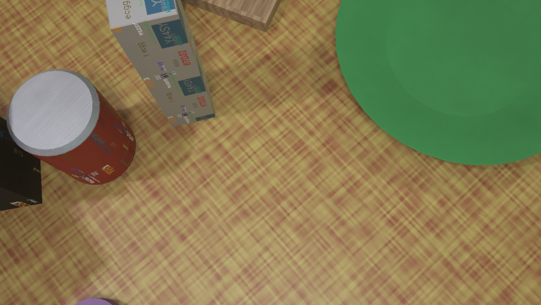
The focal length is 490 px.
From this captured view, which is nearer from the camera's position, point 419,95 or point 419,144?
point 419,144

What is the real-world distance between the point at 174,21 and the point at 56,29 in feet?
0.888

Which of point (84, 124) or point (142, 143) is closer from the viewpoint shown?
point (84, 124)

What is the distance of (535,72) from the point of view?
49.7 centimetres

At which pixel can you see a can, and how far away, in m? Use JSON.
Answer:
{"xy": [70, 126], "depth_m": 0.378}

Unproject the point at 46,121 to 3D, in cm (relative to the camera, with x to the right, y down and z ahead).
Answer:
(-17.4, -2.4, 38.0)

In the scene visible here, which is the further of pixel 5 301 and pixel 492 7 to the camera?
pixel 492 7

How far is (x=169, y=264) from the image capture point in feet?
1.493

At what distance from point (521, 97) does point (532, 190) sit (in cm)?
9.4

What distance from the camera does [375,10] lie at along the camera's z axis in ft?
1.691

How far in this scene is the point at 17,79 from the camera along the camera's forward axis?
51.2cm

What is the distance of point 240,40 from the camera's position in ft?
1.706

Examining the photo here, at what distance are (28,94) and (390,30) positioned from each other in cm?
35.3

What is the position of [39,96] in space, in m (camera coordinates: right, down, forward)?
(-0.183, -0.044, 0.386)

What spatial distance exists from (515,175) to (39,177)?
0.464 meters

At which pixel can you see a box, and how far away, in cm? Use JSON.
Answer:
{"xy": [163, 55], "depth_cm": 35.9}

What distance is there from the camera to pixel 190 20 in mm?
528

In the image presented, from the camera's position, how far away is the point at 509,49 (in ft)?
1.659

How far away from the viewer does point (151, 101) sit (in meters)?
0.502
